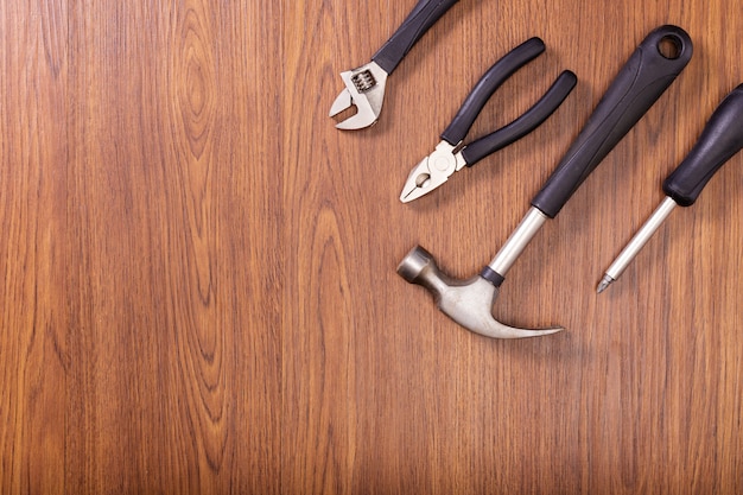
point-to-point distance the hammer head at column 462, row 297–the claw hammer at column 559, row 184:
4.7 inches
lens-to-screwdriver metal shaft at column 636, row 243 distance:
33.0 inches
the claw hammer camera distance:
32.4 inches
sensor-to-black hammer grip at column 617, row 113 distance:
32.3 inches
